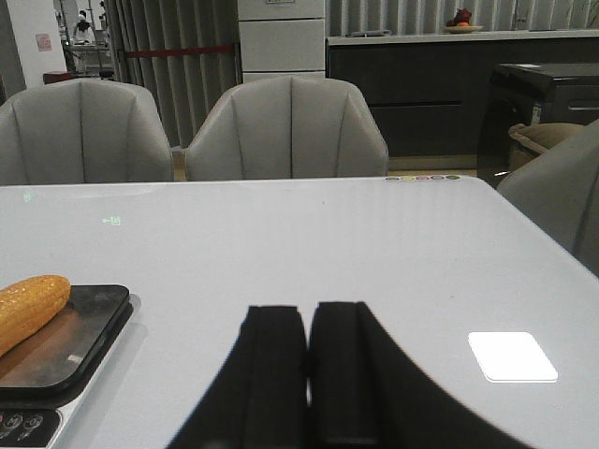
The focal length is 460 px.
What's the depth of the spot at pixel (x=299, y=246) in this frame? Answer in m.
0.610
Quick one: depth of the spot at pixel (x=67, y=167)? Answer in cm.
115.9
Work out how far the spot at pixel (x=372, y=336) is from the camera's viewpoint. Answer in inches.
3.9
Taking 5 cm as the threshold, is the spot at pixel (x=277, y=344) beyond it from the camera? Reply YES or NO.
YES
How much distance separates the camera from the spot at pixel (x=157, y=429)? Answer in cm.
33.4
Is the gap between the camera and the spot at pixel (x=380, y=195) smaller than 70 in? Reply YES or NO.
YES
